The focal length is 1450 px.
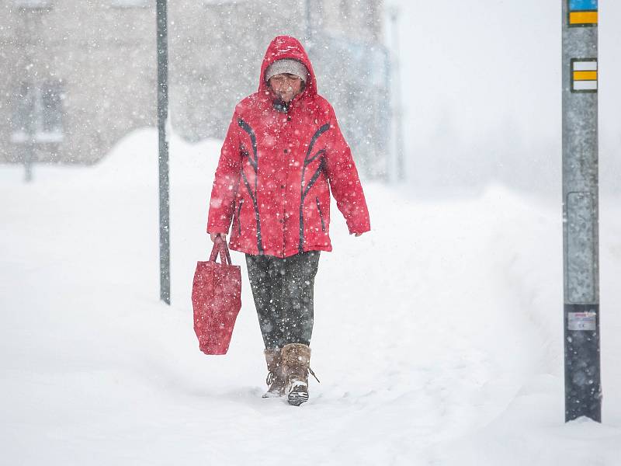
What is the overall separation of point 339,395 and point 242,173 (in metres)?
1.31

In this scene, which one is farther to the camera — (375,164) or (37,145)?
(375,164)

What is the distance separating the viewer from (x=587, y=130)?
4.98 m

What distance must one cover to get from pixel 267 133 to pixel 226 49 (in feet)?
124

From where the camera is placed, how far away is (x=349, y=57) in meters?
49.6

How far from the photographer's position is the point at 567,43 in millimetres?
4996

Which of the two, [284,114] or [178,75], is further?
[178,75]

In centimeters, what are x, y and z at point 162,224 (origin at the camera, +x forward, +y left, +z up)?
(1014, 103, 6)

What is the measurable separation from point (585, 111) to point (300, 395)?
286 cm

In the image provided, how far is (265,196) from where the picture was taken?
748 cm

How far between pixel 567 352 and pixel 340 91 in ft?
144

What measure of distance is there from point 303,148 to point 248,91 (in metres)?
37.5

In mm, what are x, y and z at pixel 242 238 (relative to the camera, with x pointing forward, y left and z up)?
(7582, 355, -30)

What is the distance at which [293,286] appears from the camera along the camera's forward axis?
756 cm

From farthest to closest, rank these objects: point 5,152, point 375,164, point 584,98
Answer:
point 375,164, point 5,152, point 584,98

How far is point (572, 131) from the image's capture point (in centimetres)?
501

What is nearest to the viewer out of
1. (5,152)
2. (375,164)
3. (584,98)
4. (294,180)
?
(584,98)

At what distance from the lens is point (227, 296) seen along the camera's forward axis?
296 inches

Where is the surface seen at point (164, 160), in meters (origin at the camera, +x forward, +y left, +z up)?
(10.24, 1.03, 0.51)

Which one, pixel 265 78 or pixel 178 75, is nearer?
pixel 265 78

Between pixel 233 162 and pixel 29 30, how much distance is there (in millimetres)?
35855

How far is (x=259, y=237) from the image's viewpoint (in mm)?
7480

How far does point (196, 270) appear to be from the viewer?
760 cm
